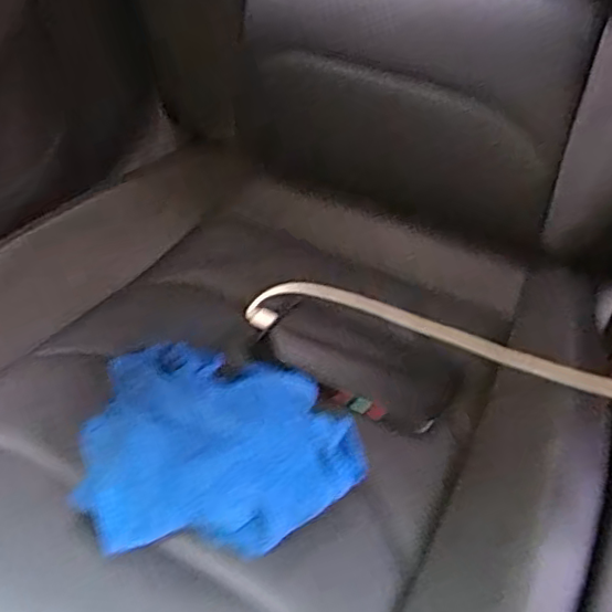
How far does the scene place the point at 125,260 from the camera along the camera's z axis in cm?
64.6

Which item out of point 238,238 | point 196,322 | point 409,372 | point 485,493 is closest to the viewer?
point 485,493

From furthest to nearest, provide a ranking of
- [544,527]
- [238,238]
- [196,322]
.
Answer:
[238,238], [196,322], [544,527]

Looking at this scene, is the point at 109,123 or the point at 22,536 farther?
the point at 109,123

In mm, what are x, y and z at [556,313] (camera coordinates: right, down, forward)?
(208, 6, 539)

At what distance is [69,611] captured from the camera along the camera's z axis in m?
0.391

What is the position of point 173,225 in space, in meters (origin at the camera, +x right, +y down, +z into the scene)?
(-0.135, -0.082, 0.664)

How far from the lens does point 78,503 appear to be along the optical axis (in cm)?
39.3

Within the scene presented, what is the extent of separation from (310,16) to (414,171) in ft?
0.538

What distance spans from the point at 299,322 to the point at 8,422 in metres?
0.392

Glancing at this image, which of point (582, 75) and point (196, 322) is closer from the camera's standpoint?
point (582, 75)

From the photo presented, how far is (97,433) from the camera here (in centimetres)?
40.3

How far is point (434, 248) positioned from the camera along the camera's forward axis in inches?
24.19

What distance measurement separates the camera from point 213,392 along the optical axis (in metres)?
0.405

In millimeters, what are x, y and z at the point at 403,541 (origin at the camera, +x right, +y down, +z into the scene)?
(62, 149, 409)

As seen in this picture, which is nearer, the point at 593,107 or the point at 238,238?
the point at 593,107

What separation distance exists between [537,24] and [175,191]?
0.382m

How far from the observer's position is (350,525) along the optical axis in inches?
16.27

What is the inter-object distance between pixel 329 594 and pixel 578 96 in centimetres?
37.3

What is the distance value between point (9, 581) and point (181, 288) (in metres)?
0.278

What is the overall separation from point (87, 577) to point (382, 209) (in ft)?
1.346

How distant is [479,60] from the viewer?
496 millimetres

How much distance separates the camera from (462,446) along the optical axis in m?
0.459
